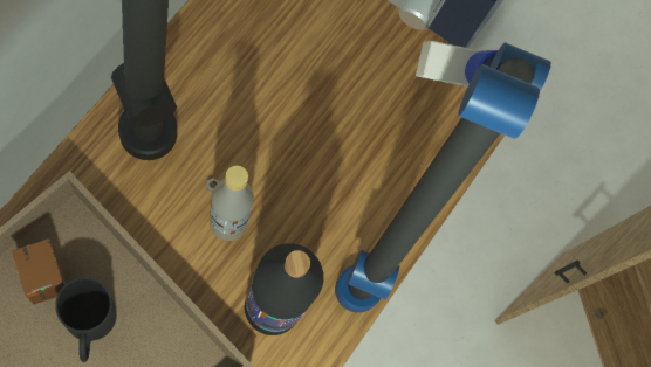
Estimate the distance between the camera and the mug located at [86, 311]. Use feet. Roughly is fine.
~4 ft
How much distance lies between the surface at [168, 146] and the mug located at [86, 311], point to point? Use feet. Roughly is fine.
~1 ft
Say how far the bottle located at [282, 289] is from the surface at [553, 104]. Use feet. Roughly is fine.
~5 ft
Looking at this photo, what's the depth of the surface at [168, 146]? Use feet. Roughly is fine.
~4 ft
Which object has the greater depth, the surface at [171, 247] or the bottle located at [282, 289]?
the surface at [171, 247]
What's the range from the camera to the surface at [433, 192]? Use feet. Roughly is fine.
~3 ft
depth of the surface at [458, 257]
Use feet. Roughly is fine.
~8 ft
